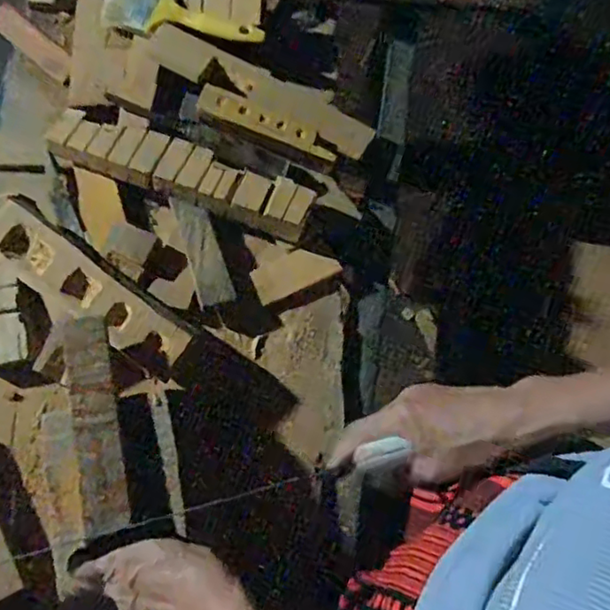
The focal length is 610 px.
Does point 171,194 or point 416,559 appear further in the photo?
point 171,194

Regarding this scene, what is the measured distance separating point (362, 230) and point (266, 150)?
13.9cm

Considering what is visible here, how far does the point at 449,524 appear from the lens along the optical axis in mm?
416

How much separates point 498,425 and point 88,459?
31.3cm

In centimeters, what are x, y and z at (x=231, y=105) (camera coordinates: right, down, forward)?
(-8.0, -21.5, 64.4)

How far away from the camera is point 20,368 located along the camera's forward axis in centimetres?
58.6

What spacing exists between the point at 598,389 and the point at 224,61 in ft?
1.714

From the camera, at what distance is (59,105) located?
71.7cm

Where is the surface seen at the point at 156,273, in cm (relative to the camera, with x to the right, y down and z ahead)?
(-15.6, -3.4, 61.7)

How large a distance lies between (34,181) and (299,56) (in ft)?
1.176

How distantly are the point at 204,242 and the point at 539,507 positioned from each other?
15.60 inches

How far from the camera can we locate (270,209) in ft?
2.111

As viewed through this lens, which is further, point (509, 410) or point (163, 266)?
point (163, 266)

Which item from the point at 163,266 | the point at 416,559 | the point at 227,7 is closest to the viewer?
the point at 416,559

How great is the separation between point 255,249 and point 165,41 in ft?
0.934

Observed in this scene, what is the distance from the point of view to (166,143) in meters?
0.637

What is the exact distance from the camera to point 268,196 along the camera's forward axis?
25.51 inches

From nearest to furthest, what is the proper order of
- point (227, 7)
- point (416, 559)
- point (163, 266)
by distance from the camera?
point (416, 559), point (163, 266), point (227, 7)

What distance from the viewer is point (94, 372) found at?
0.504m

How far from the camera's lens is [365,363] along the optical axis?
0.640 metres

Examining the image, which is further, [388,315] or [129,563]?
[388,315]

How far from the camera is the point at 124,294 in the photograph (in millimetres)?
571

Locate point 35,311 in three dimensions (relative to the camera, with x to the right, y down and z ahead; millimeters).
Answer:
(-276, 6, 593)
